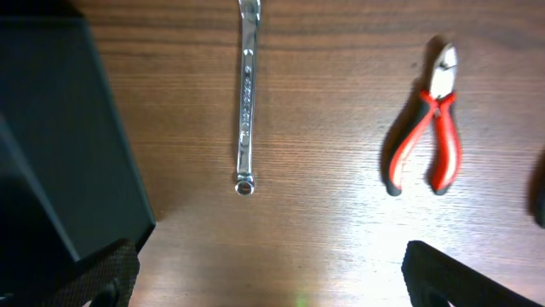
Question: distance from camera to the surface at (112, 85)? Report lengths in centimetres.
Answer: 20.6

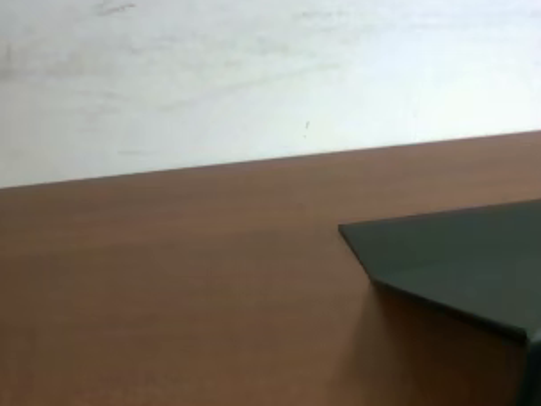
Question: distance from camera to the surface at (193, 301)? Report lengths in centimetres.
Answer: 41.2

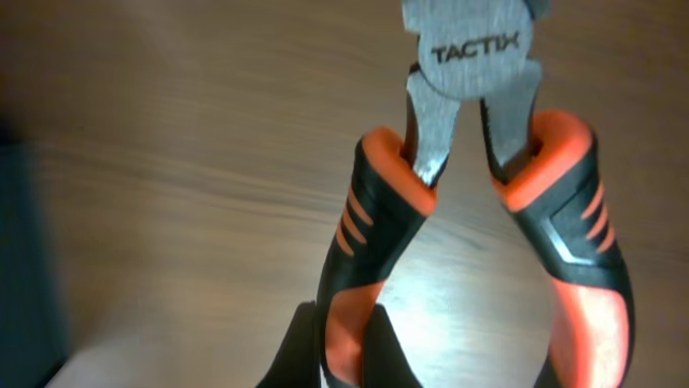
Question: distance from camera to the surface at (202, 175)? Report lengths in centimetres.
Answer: 24.5

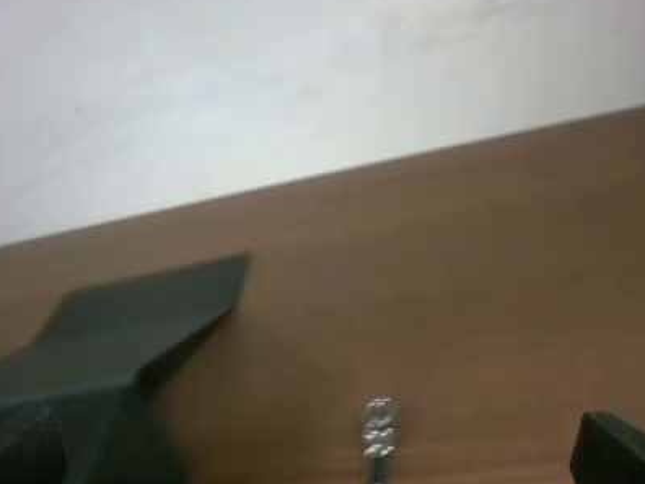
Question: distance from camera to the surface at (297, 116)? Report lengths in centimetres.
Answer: 62.3

